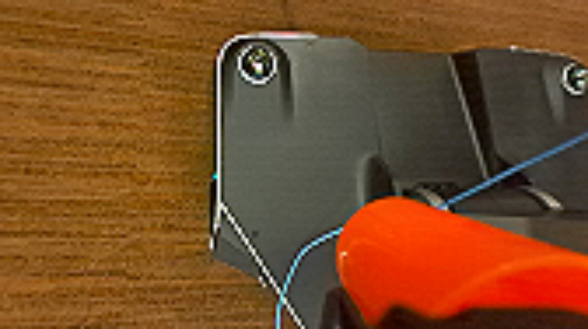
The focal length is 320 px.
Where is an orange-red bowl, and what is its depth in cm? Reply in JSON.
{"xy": [456, 257], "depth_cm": 10.7}
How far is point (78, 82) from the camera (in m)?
0.632
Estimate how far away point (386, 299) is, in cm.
11.8
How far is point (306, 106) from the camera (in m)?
0.452
